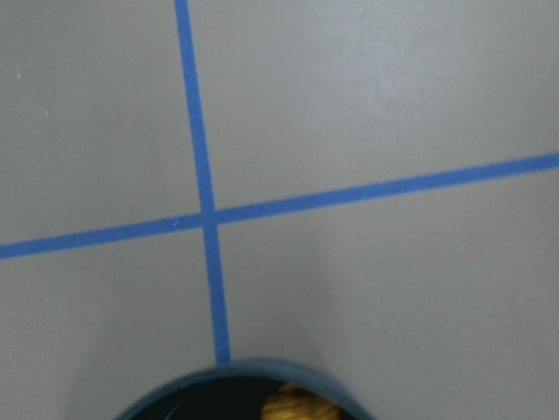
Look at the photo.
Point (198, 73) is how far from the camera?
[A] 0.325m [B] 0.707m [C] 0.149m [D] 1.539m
A
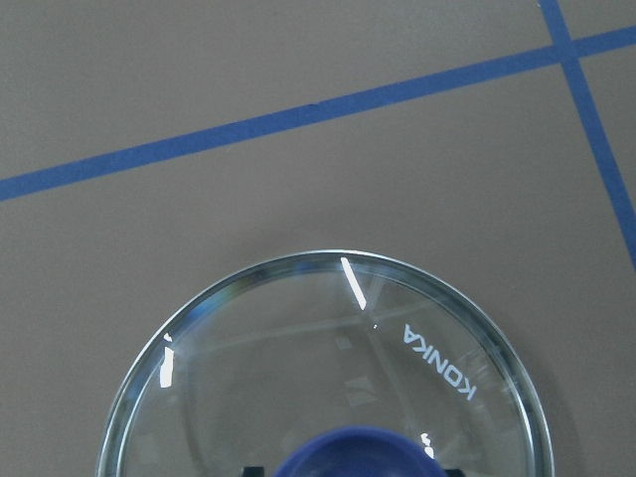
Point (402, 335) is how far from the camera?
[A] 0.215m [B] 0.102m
A
